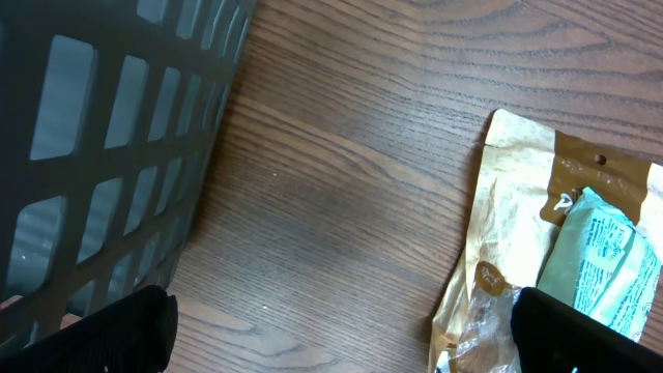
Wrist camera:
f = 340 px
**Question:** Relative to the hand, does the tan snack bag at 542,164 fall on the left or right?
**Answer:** Confirmed: right.

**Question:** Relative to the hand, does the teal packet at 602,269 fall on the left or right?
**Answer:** Confirmed: right.

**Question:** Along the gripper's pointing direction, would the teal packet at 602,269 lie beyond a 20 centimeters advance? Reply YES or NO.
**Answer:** NO

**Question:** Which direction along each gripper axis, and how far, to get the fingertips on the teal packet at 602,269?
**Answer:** You'd move 15.7 centimeters to the right, 5.6 centimeters down and 8.2 centimeters forward.

